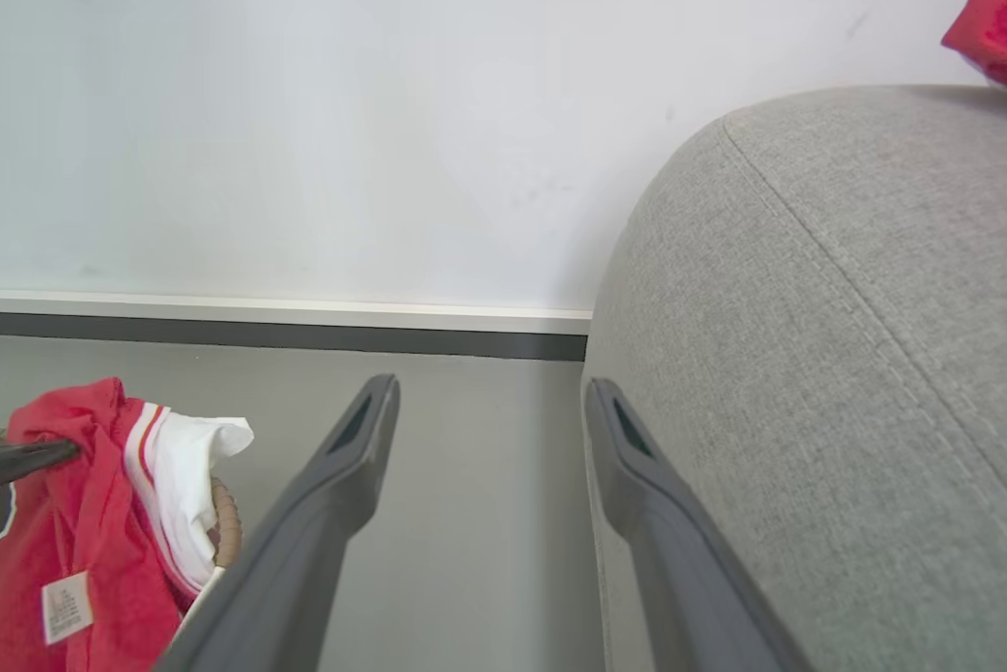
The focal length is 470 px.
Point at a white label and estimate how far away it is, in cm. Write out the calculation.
Position in the image: (64, 595)
Edge pixels: (62, 579), (70, 634)
Size in the image = √((70 - 62)² + (634 - 579)²) = 56 px
True size ≈ 2.9 cm
Distance from the camera = focal length · true size / size in the image = 470 · 2.9 / 56 = 24.3 cm
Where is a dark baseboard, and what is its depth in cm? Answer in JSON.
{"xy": [501, 344], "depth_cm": 55.4}
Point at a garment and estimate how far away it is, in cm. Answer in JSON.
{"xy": [55, 527], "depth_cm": 25.6}
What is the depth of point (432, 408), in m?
0.506
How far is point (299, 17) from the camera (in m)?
0.338
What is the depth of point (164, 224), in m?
0.463
